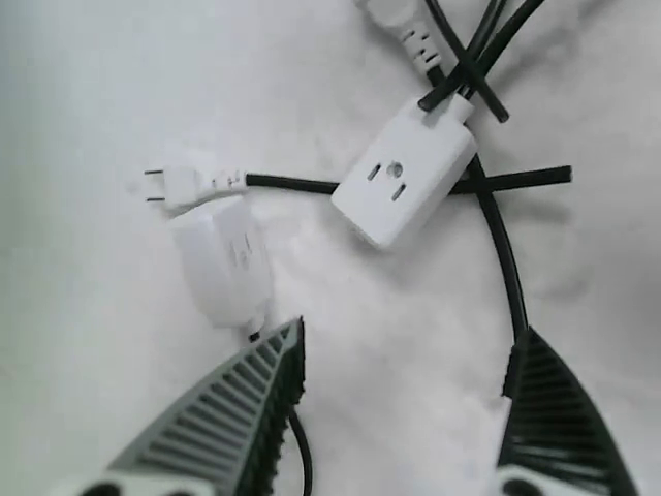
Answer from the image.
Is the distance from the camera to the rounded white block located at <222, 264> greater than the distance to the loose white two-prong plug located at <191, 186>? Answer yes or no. no
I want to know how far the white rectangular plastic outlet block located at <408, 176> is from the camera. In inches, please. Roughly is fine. 6 in
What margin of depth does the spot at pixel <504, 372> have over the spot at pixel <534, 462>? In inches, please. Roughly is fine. 3 in
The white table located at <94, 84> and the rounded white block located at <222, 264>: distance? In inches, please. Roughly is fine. 4 in
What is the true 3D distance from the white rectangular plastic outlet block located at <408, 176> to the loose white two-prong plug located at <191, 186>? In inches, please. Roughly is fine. 4 in
